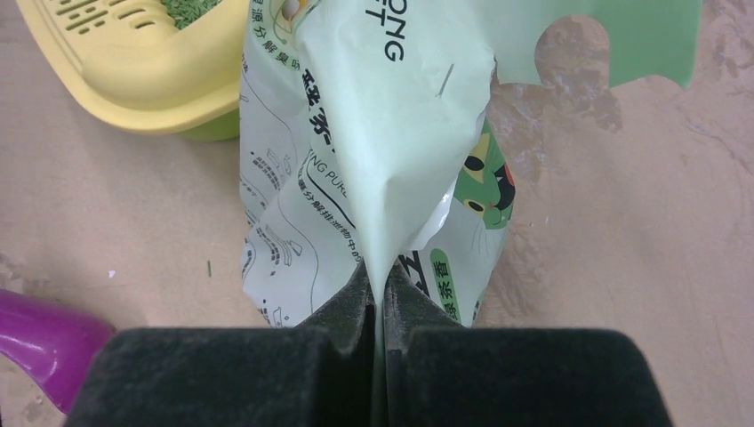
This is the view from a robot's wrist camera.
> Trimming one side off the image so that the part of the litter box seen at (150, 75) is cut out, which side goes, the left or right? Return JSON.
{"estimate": "left"}
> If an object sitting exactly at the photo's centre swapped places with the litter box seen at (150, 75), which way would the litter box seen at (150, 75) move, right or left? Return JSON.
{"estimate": "right"}
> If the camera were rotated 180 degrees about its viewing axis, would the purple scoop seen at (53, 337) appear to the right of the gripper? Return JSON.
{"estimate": "yes"}
